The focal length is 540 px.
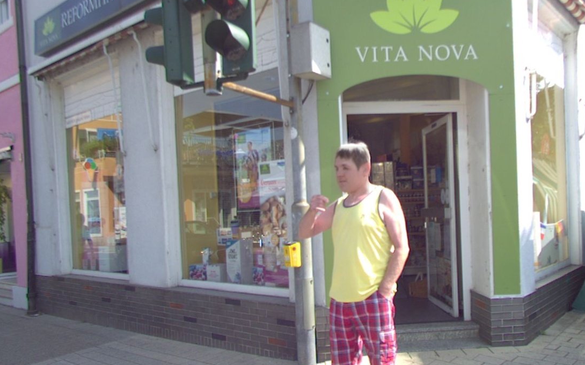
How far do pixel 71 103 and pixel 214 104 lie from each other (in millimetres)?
2741

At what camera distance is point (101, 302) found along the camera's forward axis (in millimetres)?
7143

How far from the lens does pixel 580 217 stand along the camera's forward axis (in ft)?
21.3

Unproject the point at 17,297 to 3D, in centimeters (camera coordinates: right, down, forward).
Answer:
(-459, 189, 928)

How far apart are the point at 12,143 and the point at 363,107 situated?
23.0ft

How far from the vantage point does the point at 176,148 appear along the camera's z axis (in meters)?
6.44

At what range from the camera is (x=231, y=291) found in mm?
5654

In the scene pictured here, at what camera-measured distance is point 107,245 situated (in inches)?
332

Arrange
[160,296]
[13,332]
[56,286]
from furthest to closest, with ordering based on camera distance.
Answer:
[13,332] > [56,286] > [160,296]

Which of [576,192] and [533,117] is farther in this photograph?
[576,192]

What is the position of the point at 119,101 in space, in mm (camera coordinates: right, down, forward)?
(-2209, -998, 7164)

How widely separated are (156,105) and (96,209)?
269 cm

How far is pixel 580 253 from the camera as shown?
6.47 meters

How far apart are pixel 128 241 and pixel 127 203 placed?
46cm

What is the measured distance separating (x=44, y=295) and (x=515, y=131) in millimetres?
7413

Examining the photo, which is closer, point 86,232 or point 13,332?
point 86,232

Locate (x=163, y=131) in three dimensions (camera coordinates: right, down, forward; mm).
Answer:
(-1481, -565, 6395)

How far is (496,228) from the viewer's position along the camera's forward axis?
463 cm

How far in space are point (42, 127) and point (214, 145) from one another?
3220 mm

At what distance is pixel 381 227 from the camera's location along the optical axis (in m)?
2.93

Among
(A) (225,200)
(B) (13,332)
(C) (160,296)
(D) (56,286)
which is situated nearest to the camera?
(C) (160,296)

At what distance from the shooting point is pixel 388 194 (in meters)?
2.99

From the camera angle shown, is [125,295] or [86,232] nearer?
[125,295]
